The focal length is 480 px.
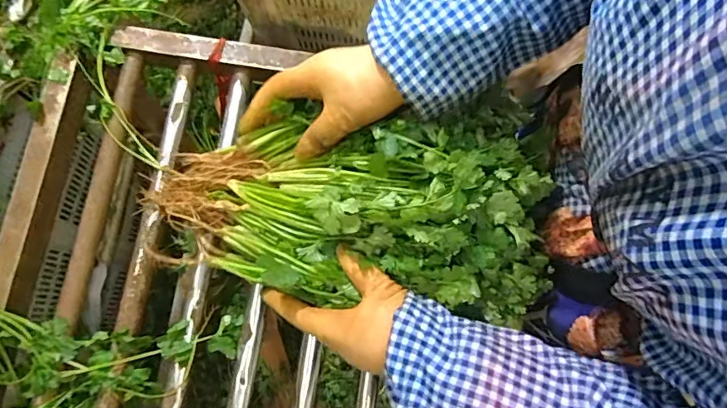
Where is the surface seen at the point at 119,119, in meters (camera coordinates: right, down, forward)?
(-0.253, -0.088, 0.504)

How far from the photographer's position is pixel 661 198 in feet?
0.806

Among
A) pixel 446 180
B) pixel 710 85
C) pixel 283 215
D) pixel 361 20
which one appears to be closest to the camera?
pixel 710 85

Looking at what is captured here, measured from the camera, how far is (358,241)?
403 millimetres

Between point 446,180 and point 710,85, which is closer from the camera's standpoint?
point 710,85

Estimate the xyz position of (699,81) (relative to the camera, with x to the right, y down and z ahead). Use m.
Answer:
(0.137, -0.050, 0.198)

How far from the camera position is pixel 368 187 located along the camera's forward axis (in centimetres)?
41.1

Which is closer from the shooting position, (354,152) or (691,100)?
(691,100)

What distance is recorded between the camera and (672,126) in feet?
0.696

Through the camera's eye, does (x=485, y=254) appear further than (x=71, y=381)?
No

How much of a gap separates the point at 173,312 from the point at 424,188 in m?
0.646

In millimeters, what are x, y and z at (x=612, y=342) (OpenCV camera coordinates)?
(225, 126, 438)

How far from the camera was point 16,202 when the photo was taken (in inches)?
18.55

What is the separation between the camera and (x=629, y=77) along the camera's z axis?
0.833 feet

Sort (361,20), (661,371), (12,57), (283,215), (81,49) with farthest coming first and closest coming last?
(361,20) → (12,57) → (81,49) → (283,215) → (661,371)

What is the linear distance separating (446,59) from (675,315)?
231 millimetres

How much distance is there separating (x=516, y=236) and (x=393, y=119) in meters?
0.144

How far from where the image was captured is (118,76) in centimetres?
52.0

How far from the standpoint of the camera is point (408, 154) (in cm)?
39.2

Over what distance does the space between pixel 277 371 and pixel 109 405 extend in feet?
2.340

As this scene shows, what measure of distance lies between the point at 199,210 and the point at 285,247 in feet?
0.305

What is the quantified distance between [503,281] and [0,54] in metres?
0.672

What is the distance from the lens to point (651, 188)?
25.7 cm
